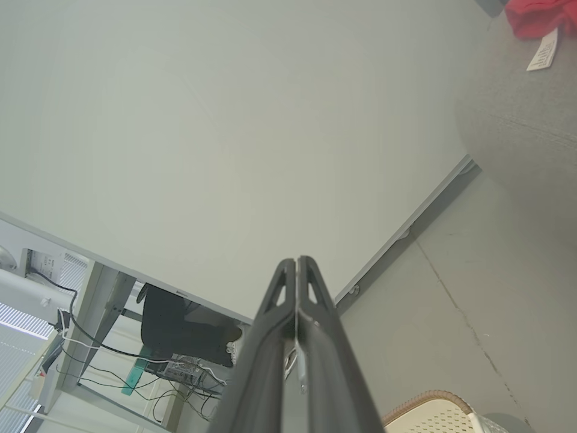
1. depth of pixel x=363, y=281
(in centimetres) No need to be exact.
Its depth is about 96 centimetres.
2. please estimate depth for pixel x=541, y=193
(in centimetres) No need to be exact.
That's 27 centimetres.
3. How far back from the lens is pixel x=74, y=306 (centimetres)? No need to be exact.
The depth is 99 centimetres.
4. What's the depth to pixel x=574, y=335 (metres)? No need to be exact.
The camera is 0.41 metres from pixel x=574, y=335.
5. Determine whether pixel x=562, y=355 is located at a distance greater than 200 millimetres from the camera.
Yep
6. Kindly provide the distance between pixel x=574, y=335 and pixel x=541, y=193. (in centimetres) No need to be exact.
31 centimetres or so.
